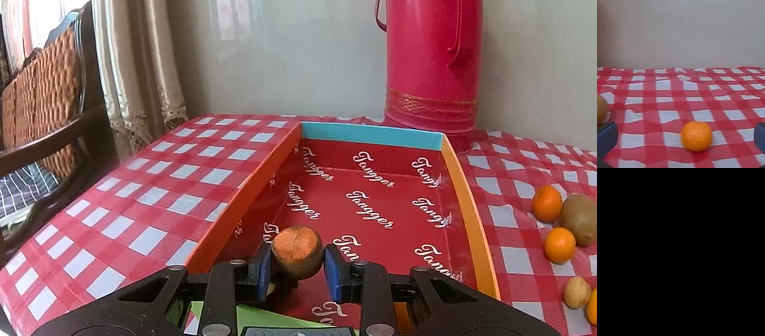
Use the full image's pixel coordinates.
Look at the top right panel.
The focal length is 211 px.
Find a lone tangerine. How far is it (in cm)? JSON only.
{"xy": [696, 135], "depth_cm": 23.1}
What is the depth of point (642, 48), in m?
0.561
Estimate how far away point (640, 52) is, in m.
0.563
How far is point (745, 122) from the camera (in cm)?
31.1
